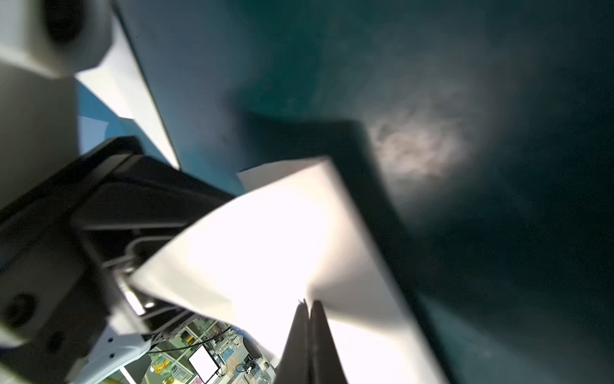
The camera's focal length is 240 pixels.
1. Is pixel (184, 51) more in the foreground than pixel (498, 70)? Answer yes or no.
no
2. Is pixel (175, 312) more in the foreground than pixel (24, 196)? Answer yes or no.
no
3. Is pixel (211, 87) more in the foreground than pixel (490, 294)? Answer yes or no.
no
